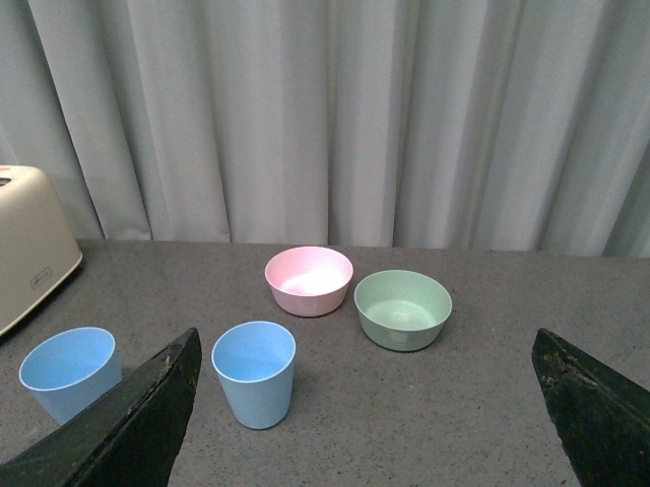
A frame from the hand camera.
Query: Next: the surface at (71, 356) or the surface at (391, 168), which is closer to the camera?
A. the surface at (71, 356)
B. the surface at (391, 168)
Result: A
Query: Between the surface at (479, 253) and the surface at (71, 356), what's the distance?
A. 108.1cm
B. 17.9cm
C. 32.6cm
D. 59.3cm
Result: D
Query: How long would a straight line from the surface at (625, 191) to the surface at (164, 223) be?
A. 75.8cm
B. 107.5cm
C. 53.4cm
Result: A
Query: Where along the depth axis is the surface at (327, 193), counting from the camera?
A. 39.5cm
B. 66.2cm
Result: B
